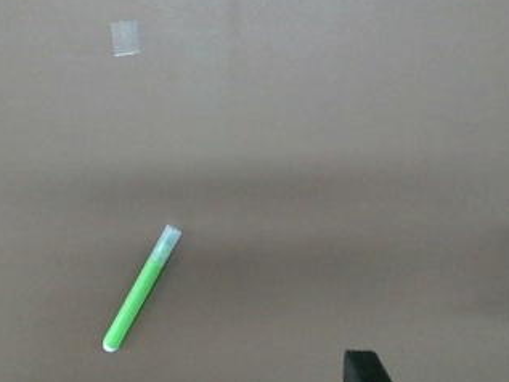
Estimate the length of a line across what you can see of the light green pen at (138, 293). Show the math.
Real span ≈ 13.4 cm
Opposite edges: (107, 351), (174, 228)
Span in the image = √((174 - 107)² + (351 - 228)²) = 140 px
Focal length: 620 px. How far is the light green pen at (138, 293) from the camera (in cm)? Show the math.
Distance = focal length · real span / span in the image = 620 · 13.4 / 140 = 59.3 cm
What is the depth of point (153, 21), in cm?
55.6
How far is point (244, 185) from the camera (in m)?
0.569
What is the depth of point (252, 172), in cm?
56.7
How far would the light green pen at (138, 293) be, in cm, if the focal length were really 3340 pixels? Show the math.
Distance = focal length · real span / span in the image = 3340 · 13.4 / 140 = 319.7 cm
